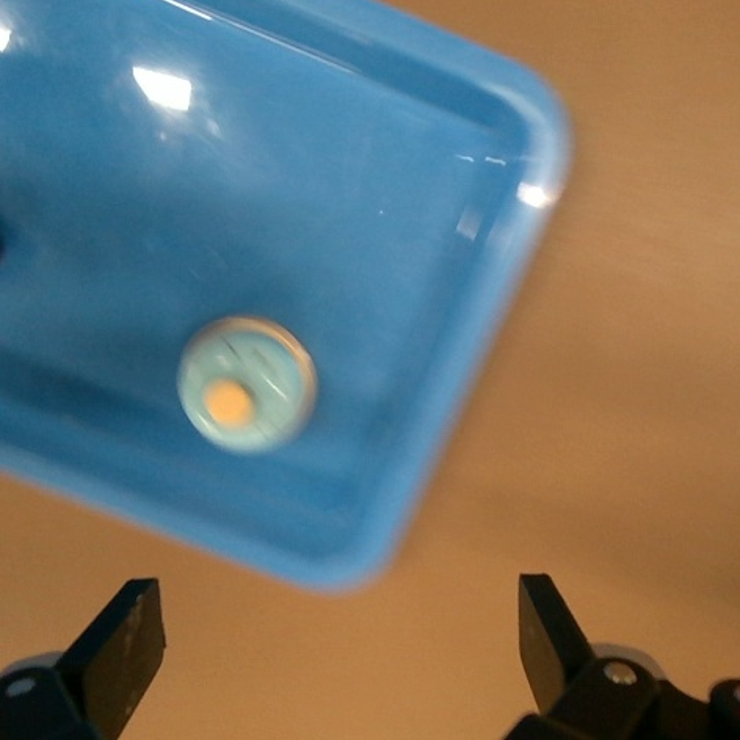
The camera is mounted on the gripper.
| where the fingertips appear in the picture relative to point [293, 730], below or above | above |
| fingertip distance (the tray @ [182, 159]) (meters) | 0.218 |
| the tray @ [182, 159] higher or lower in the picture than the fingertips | higher |
